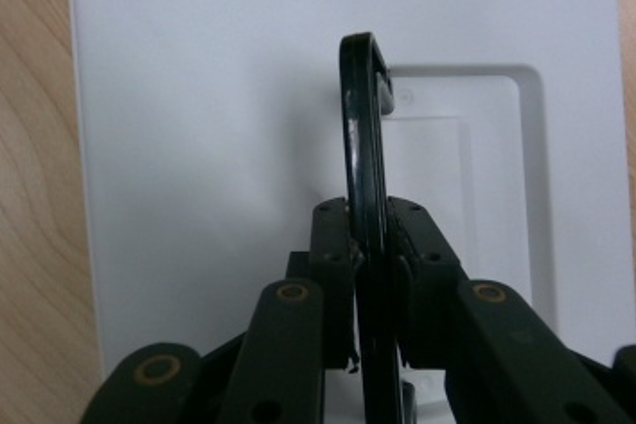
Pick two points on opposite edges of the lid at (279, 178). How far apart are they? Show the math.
Real size ~ 17.9 cm
Endpoints: (85, 183), (627, 171)
Size in pixels = sqrt((627 - 85)**2 + (183 - 171)**2) = 542 px
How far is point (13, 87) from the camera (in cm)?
12.6
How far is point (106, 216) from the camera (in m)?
0.106
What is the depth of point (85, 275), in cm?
13.2
